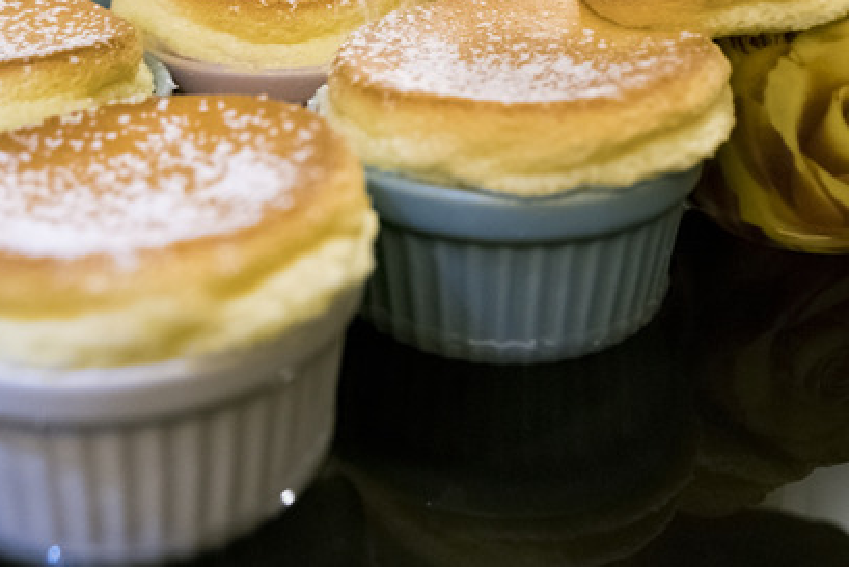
Query: Between the mug with yellow rose and the baked crust at x=133, y=233, which is nearer the lens?
Result: the baked crust
